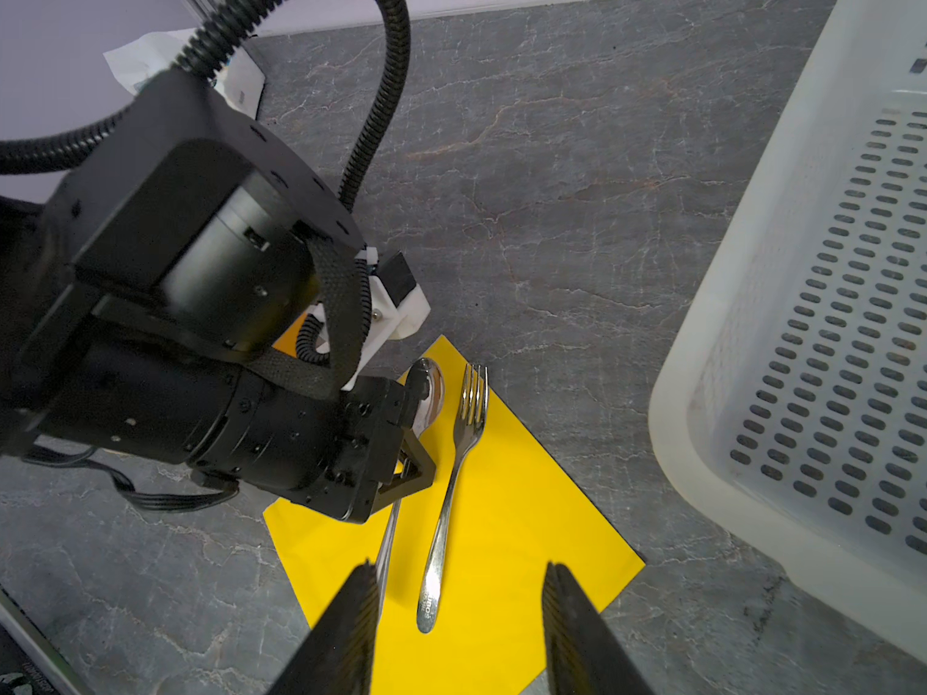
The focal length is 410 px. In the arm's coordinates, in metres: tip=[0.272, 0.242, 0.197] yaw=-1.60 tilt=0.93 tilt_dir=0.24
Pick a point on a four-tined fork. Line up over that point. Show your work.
Four-tined fork: at (458, 456)
Going straight down, the gripper lands at: (554, 561)
Offset right in the image: about -0.059 m
Offset up in the image: about 0.062 m
Image right, in the arm's axes = (cos(yaw), sin(yaw)) = (cos(-1.60), sin(-1.60)) = (-0.029, -1.000)
Image up, in the arm's axes = (-sin(yaw), cos(yaw)) = (1.000, -0.029)
Move = offset right * image right + offset up * image up = -0.059 * (-0.029, -1.000) + 0.062 * (1.000, -0.029) = (0.064, 0.057) m
New position = tip + move = (0.272, 0.242) + (0.064, 0.057) = (0.336, 0.299) m
Length of the move = sqrt(0.064^2 + 0.057^2) = 0.086 m
Lined up before moving (within 0.02 m)? 0.086 >= 0.02, so no
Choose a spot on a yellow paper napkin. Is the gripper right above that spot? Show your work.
Yellow paper napkin: at (505, 545)
Going straight down, the gripper lands at: (554, 561)
Offset right in the image: about -0.029 m
Offset up in the image: about 0.008 m
Image right, in the arm's axes = (cos(yaw), sin(yaw)) = (cos(-1.60), sin(-1.60)) = (-0.029, -1.000)
Image up, in the arm's axes = (-sin(yaw), cos(yaw)) = (1.000, -0.029)
Move = offset right * image right + offset up * image up = -0.029 * (-0.029, -1.000) + 0.008 * (1.000, -0.029) = (0.009, 0.029) m
New position = tip + move = (0.272, 0.242) + (0.009, 0.029) = (0.281, 0.271) m
Length of the move = sqrt(0.009^2 + 0.029^2) = 0.030 m
Lined up (within 0.02 m)? 0.030 >= 0.02, so no
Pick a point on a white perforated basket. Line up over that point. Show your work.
White perforated basket: at (817, 380)
Going straight down, the gripper lands at: (554, 561)
Offset right in the image: about 0.159 m
Offset up in the image: about 0.089 m
Image right, in the arm's axes = (cos(yaw), sin(yaw)) = (cos(-1.60), sin(-1.60)) = (-0.029, -1.000)
Image up, in the arm's axes = (-sin(yaw), cos(yaw)) = (1.000, -0.029)
Move = offset right * image right + offset up * image up = 0.159 * (-0.029, -1.000) + 0.089 * (1.000, -0.029) = (0.084, -0.162) m
New position = tip + move = (0.272, 0.242) + (0.084, -0.162) = (0.356, 0.080) m
Length of the move = sqrt(0.084^2 + (-0.162)^2) = 0.182 m
Lined up before moving (within 0.02 m)? 0.182 >= 0.02, so no
